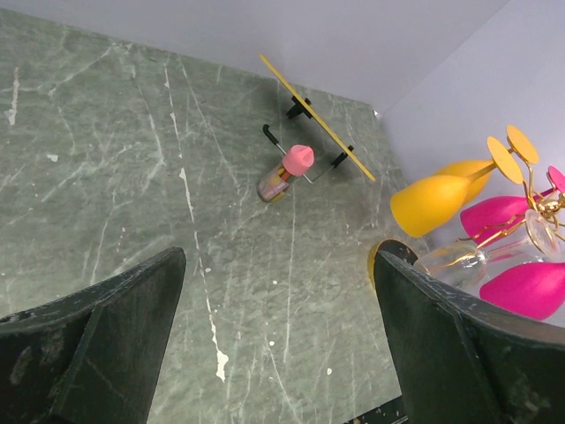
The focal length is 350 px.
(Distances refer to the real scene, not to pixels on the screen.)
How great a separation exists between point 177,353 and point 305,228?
311 mm

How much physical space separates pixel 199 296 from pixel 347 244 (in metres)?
0.321

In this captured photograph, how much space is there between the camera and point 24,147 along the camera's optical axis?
0.448 m

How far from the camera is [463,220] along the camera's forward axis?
0.672 m

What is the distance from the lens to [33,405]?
65 mm

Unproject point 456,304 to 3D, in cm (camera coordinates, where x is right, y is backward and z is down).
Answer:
(4.6, -9.0, 2.4)

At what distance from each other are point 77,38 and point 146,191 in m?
0.302

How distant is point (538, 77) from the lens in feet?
2.311

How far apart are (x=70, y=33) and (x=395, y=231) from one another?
0.731 m

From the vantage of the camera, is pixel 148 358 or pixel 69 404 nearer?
pixel 69 404

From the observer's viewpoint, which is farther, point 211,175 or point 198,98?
point 198,98

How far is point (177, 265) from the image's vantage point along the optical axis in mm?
147

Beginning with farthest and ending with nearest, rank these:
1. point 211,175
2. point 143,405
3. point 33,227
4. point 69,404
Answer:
point 211,175
point 33,227
point 143,405
point 69,404

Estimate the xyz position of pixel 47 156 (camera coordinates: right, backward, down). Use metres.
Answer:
(-0.314, -0.458, -0.077)

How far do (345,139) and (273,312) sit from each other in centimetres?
49.5

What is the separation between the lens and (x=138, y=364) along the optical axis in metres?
0.109

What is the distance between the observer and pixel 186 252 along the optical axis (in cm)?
49.9

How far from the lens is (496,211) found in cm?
62.3

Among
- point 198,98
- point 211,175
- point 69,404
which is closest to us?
point 69,404

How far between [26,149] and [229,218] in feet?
0.956

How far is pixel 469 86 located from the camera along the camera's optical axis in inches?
32.22

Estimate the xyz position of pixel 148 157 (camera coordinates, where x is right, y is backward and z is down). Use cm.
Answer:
(-20.7, -53.8, -8.8)
